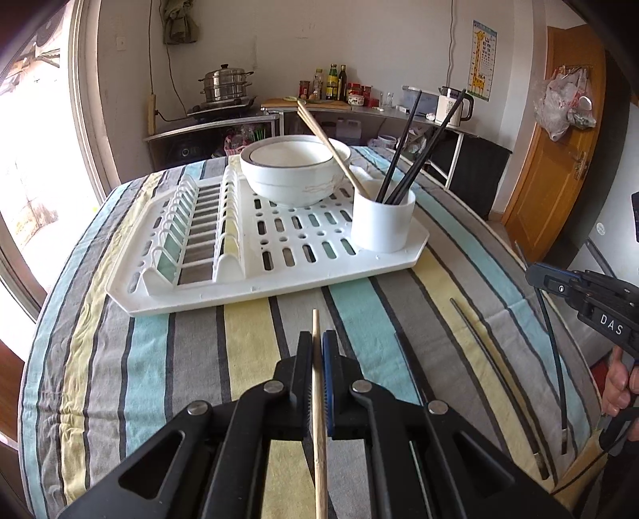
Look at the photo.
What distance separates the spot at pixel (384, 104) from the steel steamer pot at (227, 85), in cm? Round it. 95 centimetres.
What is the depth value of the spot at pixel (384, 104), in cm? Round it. 123 centimetres.
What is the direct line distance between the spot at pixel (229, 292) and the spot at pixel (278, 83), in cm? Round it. 157 centimetres.
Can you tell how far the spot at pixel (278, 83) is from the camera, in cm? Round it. 119 centimetres.
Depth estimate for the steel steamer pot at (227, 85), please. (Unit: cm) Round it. 94 centimetres.
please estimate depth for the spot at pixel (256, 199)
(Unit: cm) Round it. 36 centimetres.
